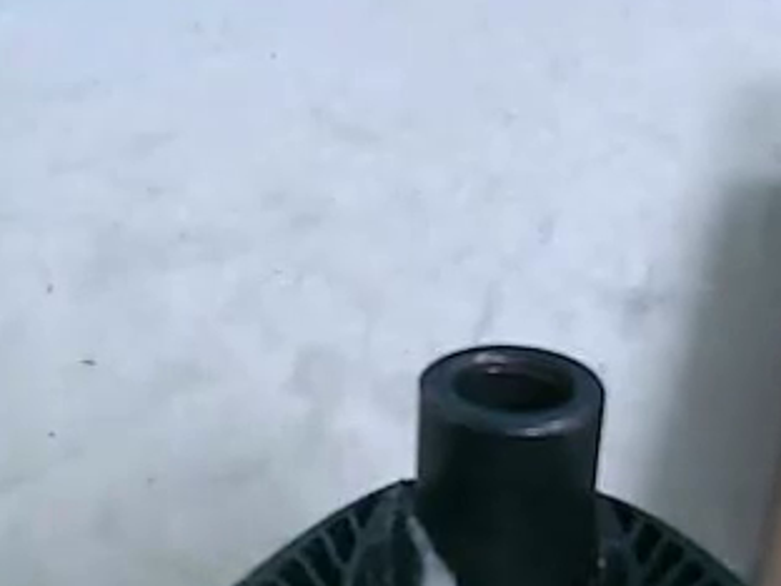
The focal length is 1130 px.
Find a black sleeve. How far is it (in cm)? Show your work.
Location: (509, 499)
Edge pixels: (417, 529), (597, 537)
Size in pixels = √((597 − 417)² + (537 − 529)²) = 180 px
Real size ≈ 2.0 cm
Depth = focal length × real size / size in pixels = 1130 × 2.0 / 180 = 12.6 cm
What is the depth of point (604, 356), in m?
0.237
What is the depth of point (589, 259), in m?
0.252
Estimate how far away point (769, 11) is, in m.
0.308
